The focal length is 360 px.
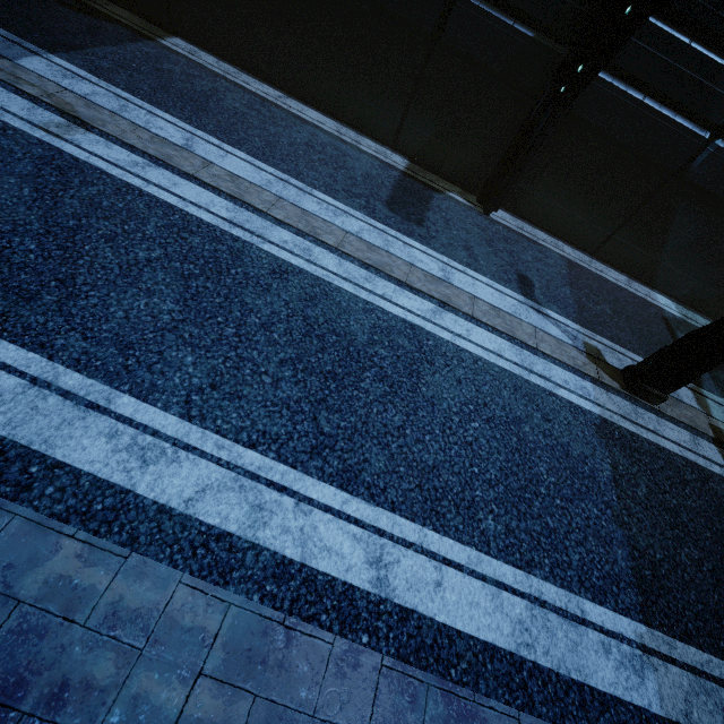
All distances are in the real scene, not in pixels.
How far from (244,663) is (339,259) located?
4.97 meters

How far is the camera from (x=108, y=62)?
685 centimetres

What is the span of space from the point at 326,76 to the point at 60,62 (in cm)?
518

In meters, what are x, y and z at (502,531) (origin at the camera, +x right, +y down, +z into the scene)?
(1.51, 1.81, 3.88)

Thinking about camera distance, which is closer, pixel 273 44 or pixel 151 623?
pixel 151 623

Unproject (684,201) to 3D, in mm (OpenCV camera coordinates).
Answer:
(7437, -3686, 8336)

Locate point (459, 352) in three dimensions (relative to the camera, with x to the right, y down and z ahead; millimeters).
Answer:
(1459, -143, 5398)

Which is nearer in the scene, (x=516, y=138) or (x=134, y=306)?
(x=134, y=306)

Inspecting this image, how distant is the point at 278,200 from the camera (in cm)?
607

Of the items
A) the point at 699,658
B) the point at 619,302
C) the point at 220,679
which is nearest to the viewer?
the point at 220,679

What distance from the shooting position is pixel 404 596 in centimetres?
316

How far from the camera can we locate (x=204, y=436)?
133 inches

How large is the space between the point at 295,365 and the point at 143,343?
1575 mm

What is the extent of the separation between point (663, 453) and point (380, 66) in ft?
31.1

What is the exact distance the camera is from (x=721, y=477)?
19.1 ft

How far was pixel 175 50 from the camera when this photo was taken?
27.1 feet

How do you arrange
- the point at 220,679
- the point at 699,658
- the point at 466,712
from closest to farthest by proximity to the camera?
the point at 220,679, the point at 466,712, the point at 699,658

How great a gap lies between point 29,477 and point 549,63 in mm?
10273

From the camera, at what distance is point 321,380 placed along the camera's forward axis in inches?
166

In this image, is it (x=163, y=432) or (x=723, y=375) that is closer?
(x=163, y=432)

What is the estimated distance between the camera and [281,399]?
3.88 meters

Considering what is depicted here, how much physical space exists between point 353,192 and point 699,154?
7.36 metres

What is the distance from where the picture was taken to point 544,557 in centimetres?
387
